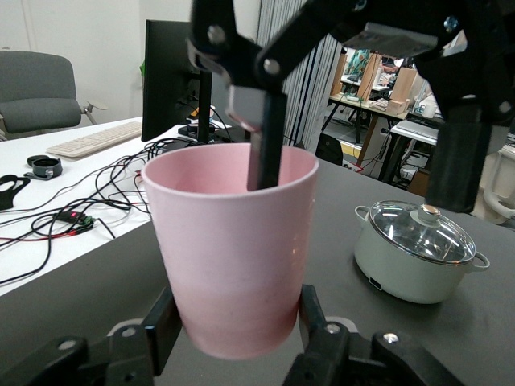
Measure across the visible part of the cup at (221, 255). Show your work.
True size: about 9.4 cm
Edge pixels: (213, 355), (232, 143)
Size in pixels = sqrt((232 - 213)^2 + (355 - 143)^2) = 213 px
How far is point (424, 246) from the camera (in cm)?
65.8
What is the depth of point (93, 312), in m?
0.56
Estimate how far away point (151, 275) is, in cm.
65.3
